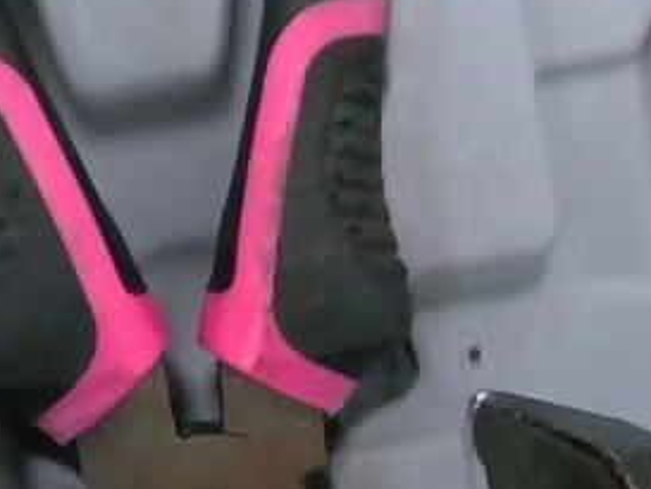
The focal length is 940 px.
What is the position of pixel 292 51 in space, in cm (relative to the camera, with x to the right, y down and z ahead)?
(-0.4, -2.1, 10.9)

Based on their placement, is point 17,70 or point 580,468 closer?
point 580,468

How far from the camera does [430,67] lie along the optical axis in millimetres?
120

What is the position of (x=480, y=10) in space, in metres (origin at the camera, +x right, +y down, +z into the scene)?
(0.018, -0.028, 0.122)

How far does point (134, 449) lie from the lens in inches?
4.11

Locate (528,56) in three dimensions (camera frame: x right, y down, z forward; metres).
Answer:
(0.024, -0.022, 0.123)

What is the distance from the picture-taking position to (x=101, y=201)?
10.8cm

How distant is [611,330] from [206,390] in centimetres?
5.0

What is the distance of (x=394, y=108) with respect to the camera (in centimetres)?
11.8

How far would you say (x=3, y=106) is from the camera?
104 mm

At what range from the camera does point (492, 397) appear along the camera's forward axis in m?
0.112

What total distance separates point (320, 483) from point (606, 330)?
0.040 meters

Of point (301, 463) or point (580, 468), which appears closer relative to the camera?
point (580, 468)

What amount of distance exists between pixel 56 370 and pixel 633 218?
2.88 inches

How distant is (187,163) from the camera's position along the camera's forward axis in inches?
4.79

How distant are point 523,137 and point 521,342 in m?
0.025

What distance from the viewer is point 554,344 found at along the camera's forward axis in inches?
4.76

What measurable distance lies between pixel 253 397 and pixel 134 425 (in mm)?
14

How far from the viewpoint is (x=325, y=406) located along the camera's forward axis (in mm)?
108

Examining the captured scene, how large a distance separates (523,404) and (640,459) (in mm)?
28
